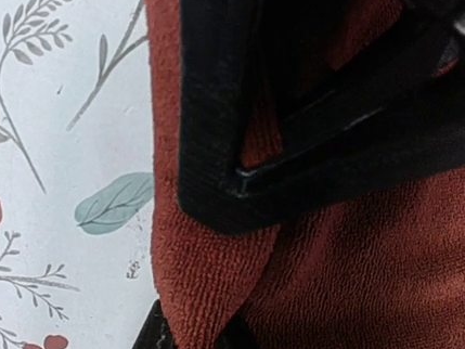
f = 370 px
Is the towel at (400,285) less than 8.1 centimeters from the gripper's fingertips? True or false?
True.
